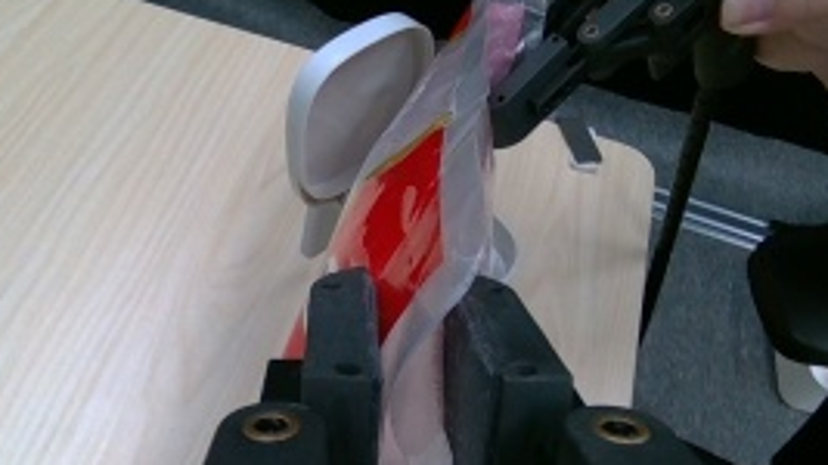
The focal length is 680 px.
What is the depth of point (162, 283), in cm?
40.1
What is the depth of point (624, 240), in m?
0.46
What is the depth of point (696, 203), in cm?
131.8
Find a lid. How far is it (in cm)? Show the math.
Pixel: (355, 82)
Edge pixels: (293, 178), (399, 14)
Size in pixels = √((399 - 293)² + (178 - 14)²) = 195 px
Actual size ≈ 7.7 cm
Distance from the camera = focal length · actual size / size in pixels = 680 · 7.7 / 195 = 26.9 cm
